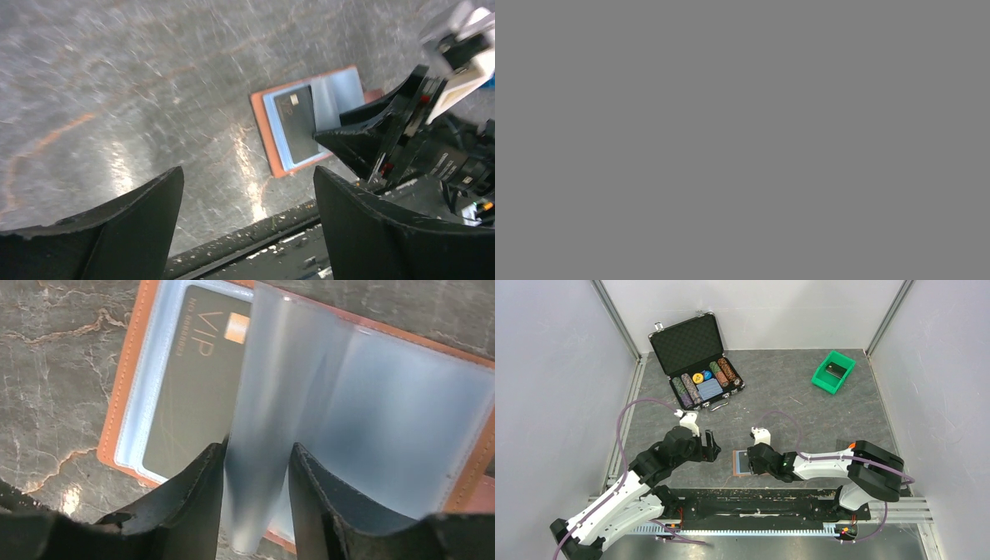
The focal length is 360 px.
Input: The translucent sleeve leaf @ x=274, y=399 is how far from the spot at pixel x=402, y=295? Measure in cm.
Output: About 6.4 cm
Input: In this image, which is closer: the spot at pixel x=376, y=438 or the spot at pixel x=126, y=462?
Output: The spot at pixel x=376, y=438
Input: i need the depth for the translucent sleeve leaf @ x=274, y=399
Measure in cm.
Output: About 13.6 cm
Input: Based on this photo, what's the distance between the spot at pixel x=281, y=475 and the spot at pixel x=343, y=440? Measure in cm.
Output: About 2.9 cm
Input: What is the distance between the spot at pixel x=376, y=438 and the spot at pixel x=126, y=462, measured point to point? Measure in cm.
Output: About 11.9 cm
